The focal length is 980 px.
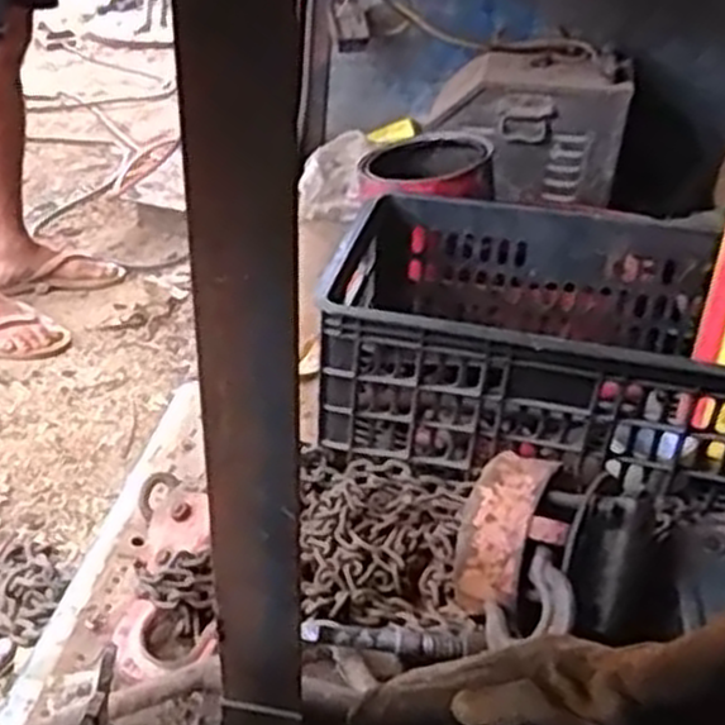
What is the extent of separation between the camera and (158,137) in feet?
7.966

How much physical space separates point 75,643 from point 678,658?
508 millimetres

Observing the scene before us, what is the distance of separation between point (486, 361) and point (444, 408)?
0.117m

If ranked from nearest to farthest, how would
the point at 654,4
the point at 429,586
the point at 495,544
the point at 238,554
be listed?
1. the point at 238,554
2. the point at 495,544
3. the point at 429,586
4. the point at 654,4

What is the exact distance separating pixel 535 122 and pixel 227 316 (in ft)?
3.547

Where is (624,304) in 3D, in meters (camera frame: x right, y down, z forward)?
(0.286, -0.062, 1.153)

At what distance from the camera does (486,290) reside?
116.1 centimetres

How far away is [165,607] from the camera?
0.820m

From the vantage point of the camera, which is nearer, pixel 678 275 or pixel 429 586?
pixel 429 586

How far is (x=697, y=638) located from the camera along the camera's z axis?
1.821ft

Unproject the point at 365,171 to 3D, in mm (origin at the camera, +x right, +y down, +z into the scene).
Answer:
(-2, -228, 1209)

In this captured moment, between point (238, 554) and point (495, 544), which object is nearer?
point (238, 554)

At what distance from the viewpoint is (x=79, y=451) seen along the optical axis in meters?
1.284

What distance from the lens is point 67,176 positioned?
2.237m

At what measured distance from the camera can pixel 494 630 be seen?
73.8 centimetres

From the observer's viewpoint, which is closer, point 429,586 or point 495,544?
point 495,544

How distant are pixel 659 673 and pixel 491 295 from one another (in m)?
0.650

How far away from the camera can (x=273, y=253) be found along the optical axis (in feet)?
1.442

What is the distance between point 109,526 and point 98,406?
0.455 meters

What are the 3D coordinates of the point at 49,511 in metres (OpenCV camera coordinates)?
(-0.391, 0.187, 1.182)

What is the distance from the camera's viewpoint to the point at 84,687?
78.2cm

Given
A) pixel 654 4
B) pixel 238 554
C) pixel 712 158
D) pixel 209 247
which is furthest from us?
pixel 712 158

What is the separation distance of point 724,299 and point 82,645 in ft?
2.349
